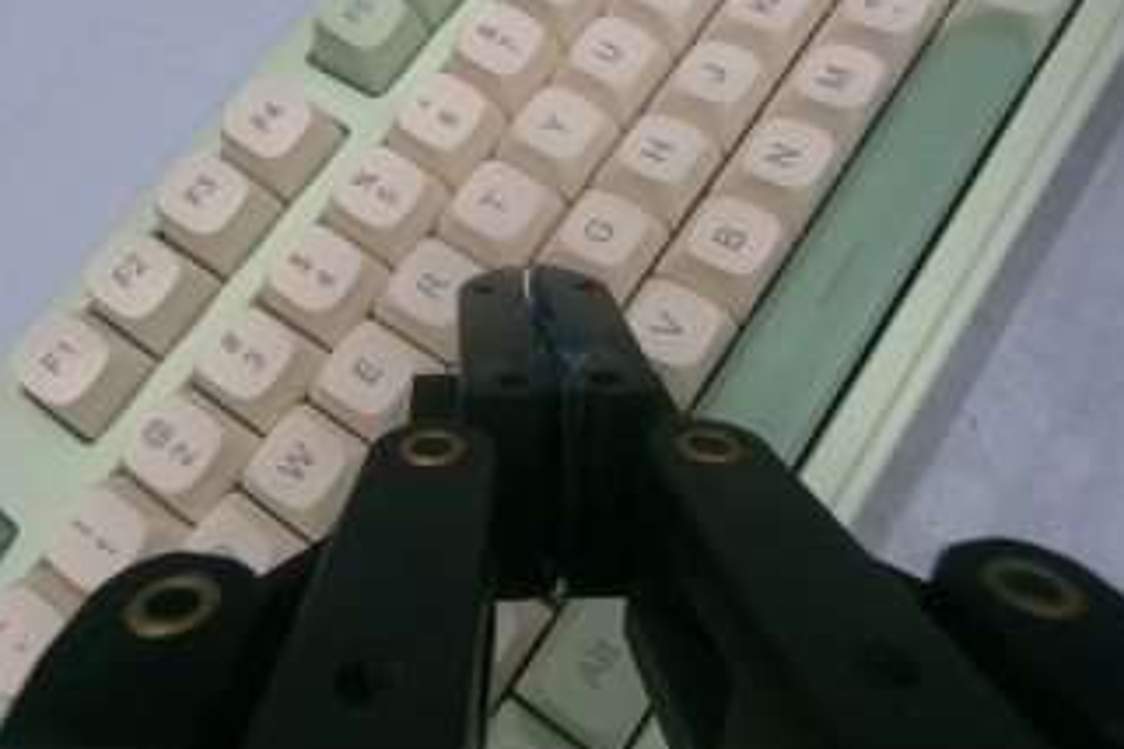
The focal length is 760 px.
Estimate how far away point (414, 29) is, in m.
0.150
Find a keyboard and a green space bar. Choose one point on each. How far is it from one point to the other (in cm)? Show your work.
Keyboard: pixel (758, 138), depth ≈ 13.3 cm
Green space bar: pixel (779, 383), depth ≈ 11.8 cm
Difference in the image plane ≈ 4.3 cm
Depth difference = 13.3 - 11.8 = 1.5 cm
Total distance = √(difference in the image plane² + depth difference²) = √(4.3² + 1.5²) = 4.6 cm
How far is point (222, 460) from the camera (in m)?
0.125
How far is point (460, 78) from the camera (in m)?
0.145
